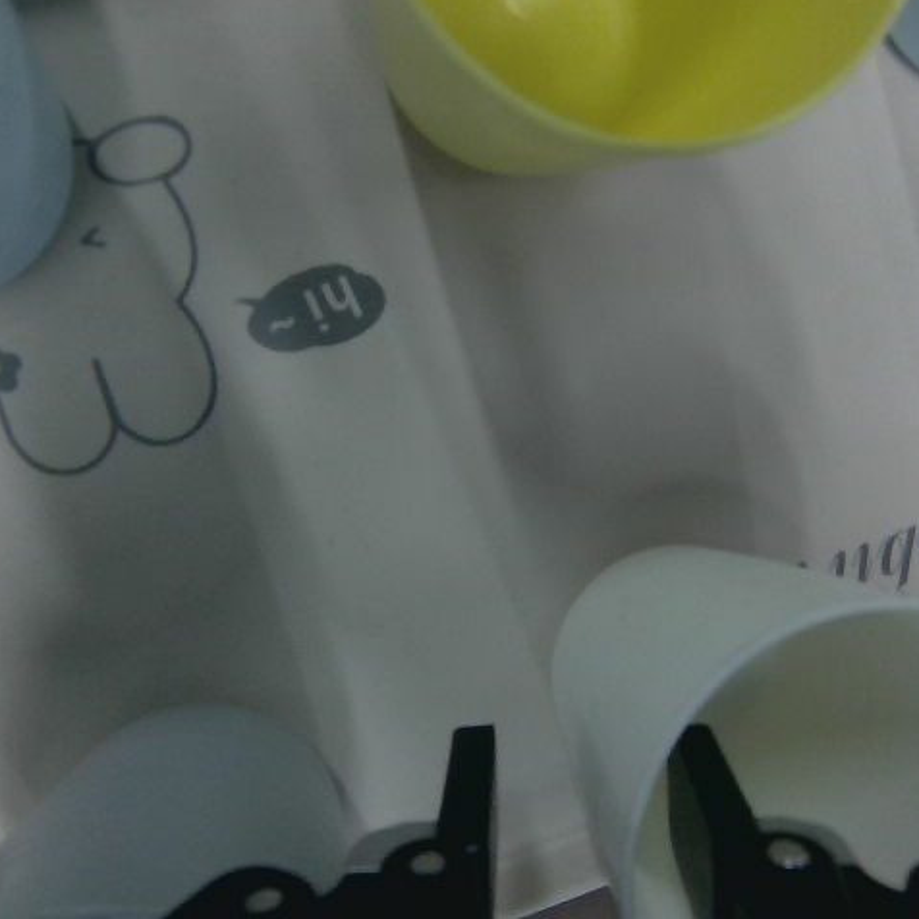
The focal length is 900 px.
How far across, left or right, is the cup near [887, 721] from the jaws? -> Right 5.9 centimetres
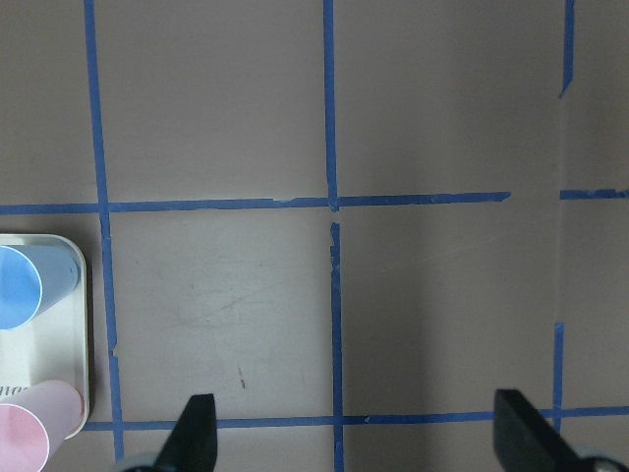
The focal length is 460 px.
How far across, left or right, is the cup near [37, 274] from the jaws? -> Left 25.8 centimetres
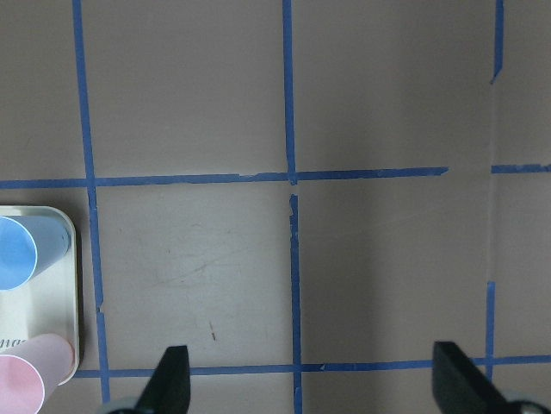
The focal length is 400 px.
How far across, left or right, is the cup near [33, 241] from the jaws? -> Left 25.8 centimetres
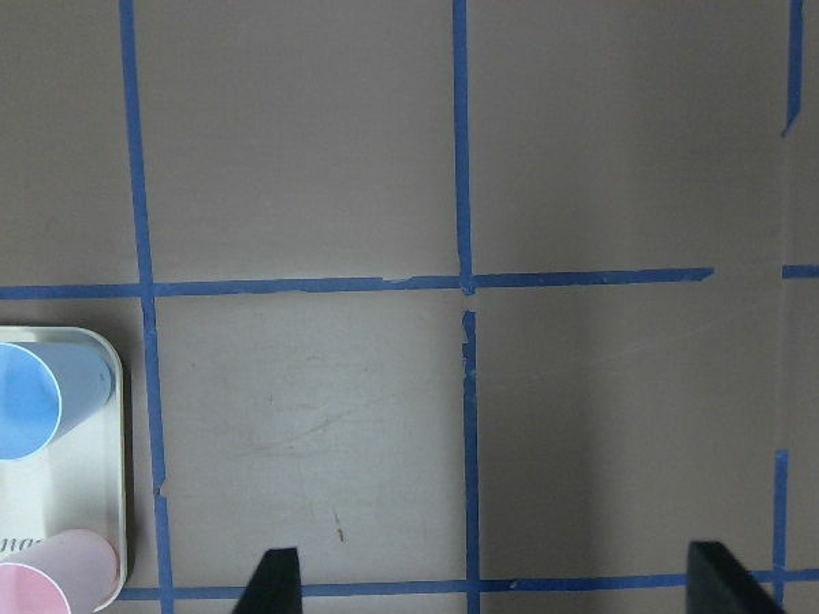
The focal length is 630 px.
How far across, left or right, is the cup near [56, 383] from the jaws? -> Left 25.6 centimetres
